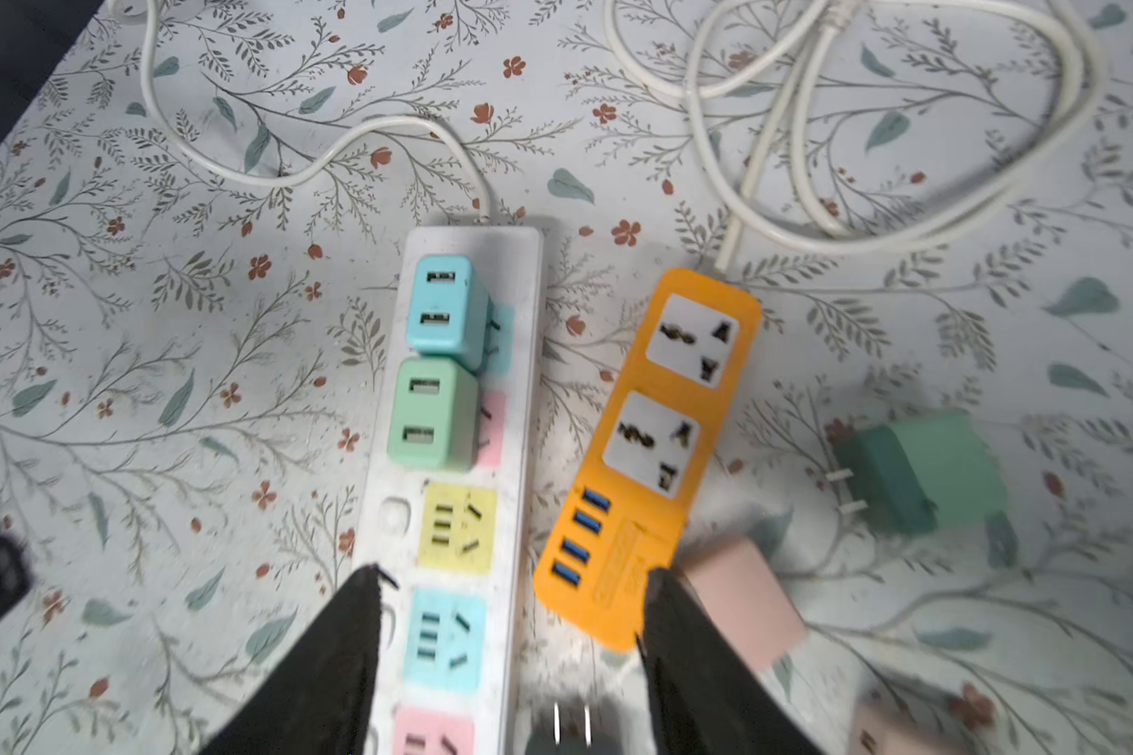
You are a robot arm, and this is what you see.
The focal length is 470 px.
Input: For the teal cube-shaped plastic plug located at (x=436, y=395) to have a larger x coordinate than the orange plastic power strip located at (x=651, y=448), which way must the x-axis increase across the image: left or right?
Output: Left.
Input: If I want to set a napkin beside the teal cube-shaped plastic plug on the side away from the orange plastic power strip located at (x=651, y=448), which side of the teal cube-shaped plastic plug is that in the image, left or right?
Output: Left.
